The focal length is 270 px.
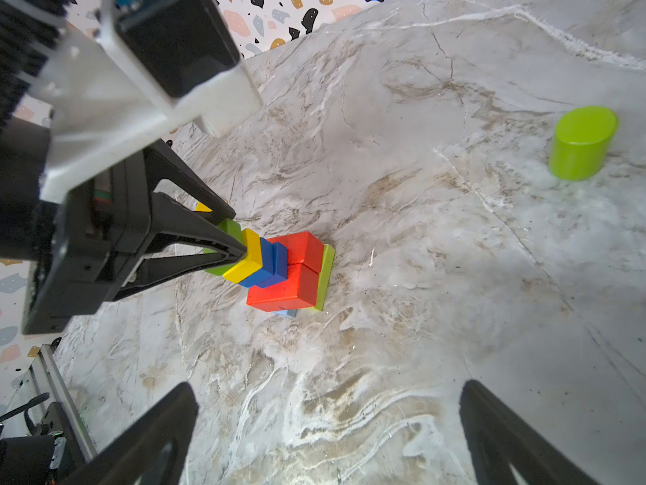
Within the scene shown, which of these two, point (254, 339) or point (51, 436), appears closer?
point (254, 339)

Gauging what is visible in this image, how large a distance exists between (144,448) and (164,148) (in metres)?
0.143

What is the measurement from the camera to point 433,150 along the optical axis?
10.44 inches

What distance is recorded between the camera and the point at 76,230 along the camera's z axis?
0.101 m

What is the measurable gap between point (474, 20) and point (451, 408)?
37.4 centimetres

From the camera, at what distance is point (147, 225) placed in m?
0.122

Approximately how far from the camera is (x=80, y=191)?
0.356 feet

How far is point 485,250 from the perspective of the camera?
0.205 meters

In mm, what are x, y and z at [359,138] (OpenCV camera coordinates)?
(44, -119, 330)

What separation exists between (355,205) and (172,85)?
0.214 metres

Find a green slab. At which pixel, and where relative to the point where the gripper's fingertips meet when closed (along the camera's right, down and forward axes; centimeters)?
[327,277], offset (0.4, -1.7, 17.4)

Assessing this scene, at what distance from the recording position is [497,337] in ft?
0.590

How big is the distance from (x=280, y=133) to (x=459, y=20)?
0.271 metres

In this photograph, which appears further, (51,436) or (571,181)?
(51,436)

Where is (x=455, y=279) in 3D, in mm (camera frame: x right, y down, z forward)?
(103, 26, 208)

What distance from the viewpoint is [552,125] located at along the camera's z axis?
0.215 m

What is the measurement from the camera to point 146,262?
0.164 m

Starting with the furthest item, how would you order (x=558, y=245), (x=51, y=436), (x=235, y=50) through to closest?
(x=51, y=436), (x=558, y=245), (x=235, y=50)
